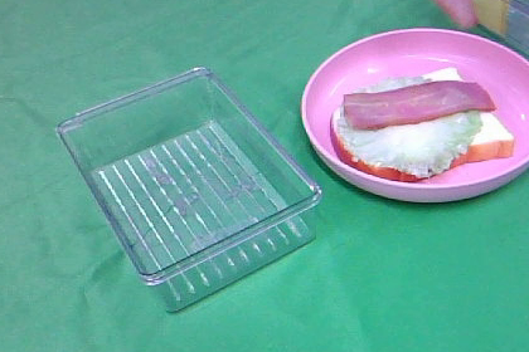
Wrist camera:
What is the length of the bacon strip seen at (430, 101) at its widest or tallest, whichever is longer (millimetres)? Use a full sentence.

The estimated length of the bacon strip seen at (430, 101) is 123 mm.

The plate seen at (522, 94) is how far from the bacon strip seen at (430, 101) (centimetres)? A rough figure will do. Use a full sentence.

The bacon strip seen at (430, 101) and the plate seen at (522, 94) are 9 cm apart.

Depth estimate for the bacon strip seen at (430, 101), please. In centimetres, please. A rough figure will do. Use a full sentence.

The camera sees the bacon strip seen at (430, 101) at a depth of 52 cm.

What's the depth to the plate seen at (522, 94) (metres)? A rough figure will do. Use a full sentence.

The distance between the lens and the plate seen at (522, 94) is 0.54 m.

